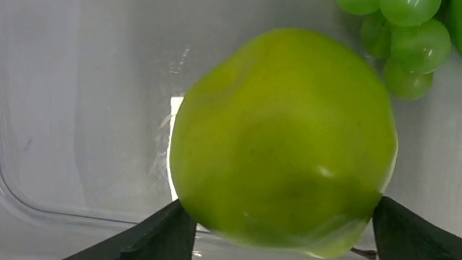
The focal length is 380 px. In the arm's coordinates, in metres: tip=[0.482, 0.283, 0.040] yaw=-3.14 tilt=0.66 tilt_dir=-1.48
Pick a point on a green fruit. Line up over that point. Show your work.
Green fruit: pixel (282, 154)
Spot straight below the gripper: (283, 205)
Offset right in the image ≈ 0.003 m
Offset up in the image ≈ 0.029 m
Image right, in the arm's axes = (cos(yaw), sin(yaw)) = (cos(-3.14), sin(-3.14)) = (-1.000, -0.002)
Image up, in the arm's axes = (-sin(yaw), cos(yaw)) = (0.002, -1.000)
Move = offset right * image right + offset up * image up = 0.003 * (-1.000, -0.002) + 0.029 * (0.002, -1.000) = (-0.003, -0.029) m
Target = tip + move = (0.482, 0.283) + (-0.003, -0.029) = (0.479, 0.254) m
Length of the move = sqrt((-0.003)^2 + (-0.029)^2) = 0.029 m
Lined up before moving (within 0.02 m)? 0.029 >= 0.02, so no
